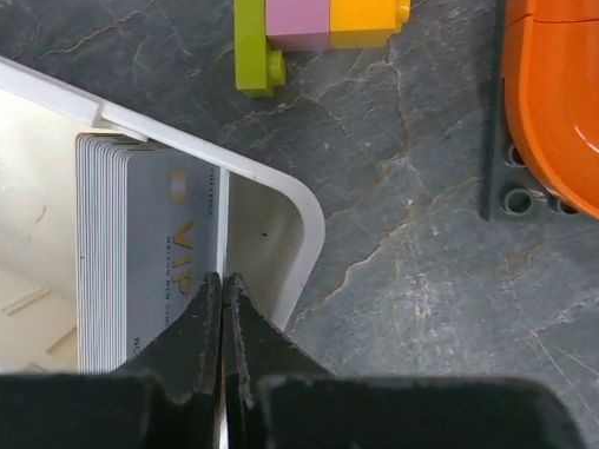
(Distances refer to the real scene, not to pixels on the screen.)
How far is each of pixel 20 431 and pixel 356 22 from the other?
0.491 ft

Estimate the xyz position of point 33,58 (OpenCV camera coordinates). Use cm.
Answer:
(-10.7, -6.8, 19.3)

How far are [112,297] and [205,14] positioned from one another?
0.112 metres

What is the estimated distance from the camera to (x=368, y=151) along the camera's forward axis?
0.632ft

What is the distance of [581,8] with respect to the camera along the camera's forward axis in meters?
0.161

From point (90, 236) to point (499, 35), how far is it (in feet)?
0.495

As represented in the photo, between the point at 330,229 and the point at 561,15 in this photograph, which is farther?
the point at 330,229

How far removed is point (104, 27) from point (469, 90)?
0.453ft

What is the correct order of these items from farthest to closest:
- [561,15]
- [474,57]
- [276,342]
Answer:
[474,57] > [561,15] > [276,342]

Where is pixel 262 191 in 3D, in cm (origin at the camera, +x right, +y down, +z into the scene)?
(-1.4, -1.2, 19.1)

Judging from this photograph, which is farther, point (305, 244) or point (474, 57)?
point (474, 57)

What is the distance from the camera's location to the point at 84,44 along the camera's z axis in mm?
191

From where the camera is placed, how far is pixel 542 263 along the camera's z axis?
0.196 meters

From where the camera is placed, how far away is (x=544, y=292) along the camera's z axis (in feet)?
0.648

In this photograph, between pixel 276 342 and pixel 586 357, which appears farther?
pixel 586 357

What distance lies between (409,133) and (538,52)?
0.152 ft

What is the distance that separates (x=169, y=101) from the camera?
193 millimetres

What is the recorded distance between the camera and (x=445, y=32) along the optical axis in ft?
0.607

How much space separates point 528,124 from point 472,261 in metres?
0.056

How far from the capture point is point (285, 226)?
190mm

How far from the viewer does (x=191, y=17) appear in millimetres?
188

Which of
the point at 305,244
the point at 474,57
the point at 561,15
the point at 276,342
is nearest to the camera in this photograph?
the point at 276,342

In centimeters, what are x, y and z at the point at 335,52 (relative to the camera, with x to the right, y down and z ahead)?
(1.2, -6.2, 18.8)
